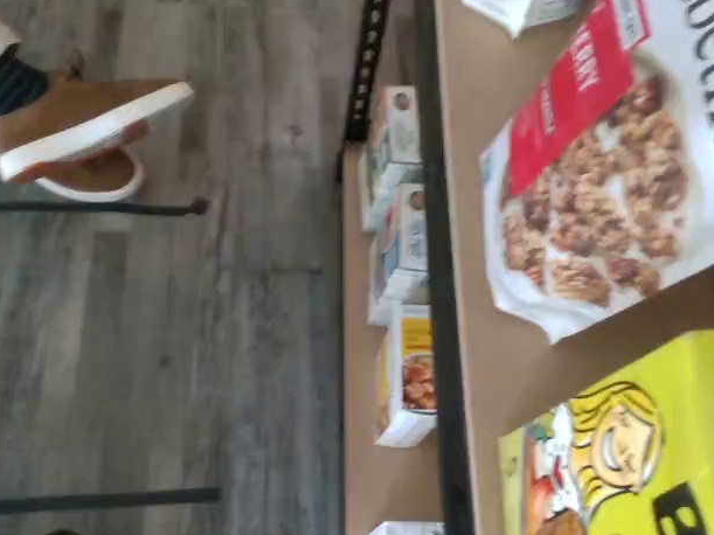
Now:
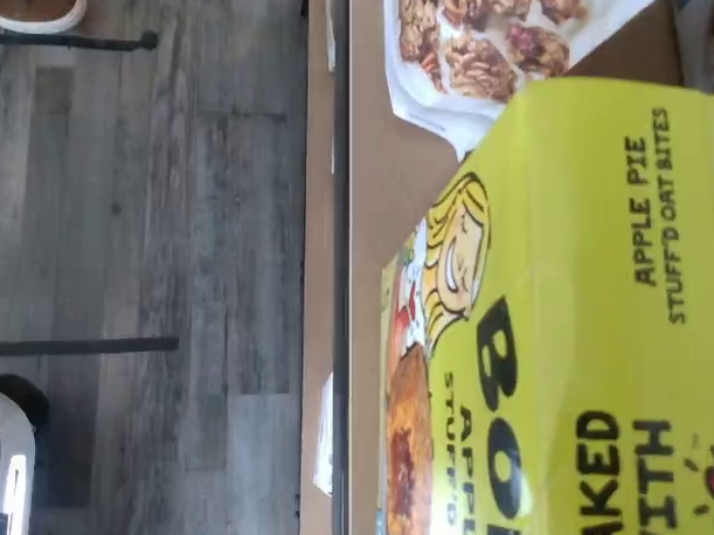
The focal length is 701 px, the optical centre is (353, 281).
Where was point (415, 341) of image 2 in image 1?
[566, 507]
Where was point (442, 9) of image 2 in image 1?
[549, 238]
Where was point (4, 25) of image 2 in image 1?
[69, 195]
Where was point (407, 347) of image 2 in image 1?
[554, 511]
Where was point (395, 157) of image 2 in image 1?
[499, 342]
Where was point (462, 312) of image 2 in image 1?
[628, 487]
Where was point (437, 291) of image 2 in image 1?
[593, 467]
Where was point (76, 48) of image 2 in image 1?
[132, 214]
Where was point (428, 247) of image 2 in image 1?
[575, 430]
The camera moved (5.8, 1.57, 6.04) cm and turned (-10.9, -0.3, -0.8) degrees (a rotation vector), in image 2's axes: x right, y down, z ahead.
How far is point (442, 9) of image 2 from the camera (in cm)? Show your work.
In image 1: (549, 238)
Lens distortion: small
Corrected for the turn = (549, 238) rotated by (10.9, 0.3, 0.8) degrees = (561, 104)
Parallax in x = 561 - 442 = 119 px
Pixels from centre = 561 - 353 = 208 px
Depth = (focal length · move right - pixels from centre · move ahead) / parallax = (701 · 5.8 - 208 · 6.04) / 119 = (4065.8 - 1256.32) / 119 = 2809.48 / 119 = 23.6 cm
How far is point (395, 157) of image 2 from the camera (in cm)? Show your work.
In image 1: (499, 342)
Lens distortion: small
Corrected for the turn = (499, 342) rotated by (10.9, 0.3, 0.8) degrees = (503, 210)
Parallax in x = 503 - 395 = 108 px
Pixels from centre = 503 - 353 = 150 px
Depth = (focal length · move right - pixels from centre · move ahead) / parallax = (701 · 5.8 - 150 · 6.04) / 108 = (4065.8 - 906) / 108 = 3159.8 / 108 = 29.3 cm
